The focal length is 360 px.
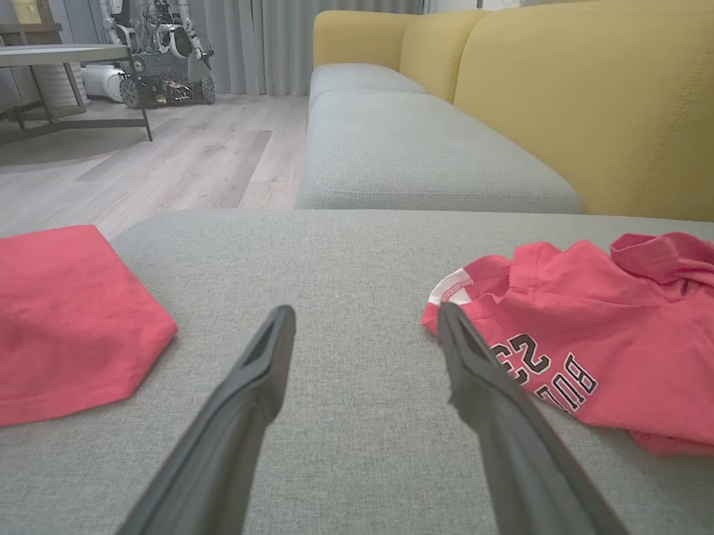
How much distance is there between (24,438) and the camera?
0.692 feet

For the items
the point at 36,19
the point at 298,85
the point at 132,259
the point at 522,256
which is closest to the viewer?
the point at 522,256

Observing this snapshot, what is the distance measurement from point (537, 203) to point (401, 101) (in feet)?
2.52

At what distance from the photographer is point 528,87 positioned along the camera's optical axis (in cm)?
98.3

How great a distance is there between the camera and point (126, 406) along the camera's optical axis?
229mm

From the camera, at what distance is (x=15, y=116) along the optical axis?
2.17 meters

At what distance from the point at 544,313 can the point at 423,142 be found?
663mm

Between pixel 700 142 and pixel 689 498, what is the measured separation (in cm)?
65.3

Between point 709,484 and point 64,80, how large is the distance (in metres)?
3.50

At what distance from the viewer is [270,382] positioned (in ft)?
0.26

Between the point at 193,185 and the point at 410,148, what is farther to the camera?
the point at 193,185

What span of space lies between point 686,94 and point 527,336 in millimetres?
617

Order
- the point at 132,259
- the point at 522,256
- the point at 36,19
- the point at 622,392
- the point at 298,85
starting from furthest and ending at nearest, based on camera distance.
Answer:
the point at 298,85 > the point at 36,19 > the point at 132,259 > the point at 522,256 > the point at 622,392

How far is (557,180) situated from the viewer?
2.436 feet

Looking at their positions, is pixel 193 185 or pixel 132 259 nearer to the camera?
pixel 132 259

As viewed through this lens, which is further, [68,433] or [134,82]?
[134,82]

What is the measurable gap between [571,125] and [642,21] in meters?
0.21

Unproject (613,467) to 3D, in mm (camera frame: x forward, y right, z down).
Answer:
(203, 153, 120)

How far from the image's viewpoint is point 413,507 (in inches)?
7.36

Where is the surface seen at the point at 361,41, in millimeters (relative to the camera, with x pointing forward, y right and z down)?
(2581, 30, -1581)

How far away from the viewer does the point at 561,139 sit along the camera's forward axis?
2.741 ft

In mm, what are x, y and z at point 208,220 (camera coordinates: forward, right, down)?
(465, -188, -60)

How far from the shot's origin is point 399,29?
250.5cm
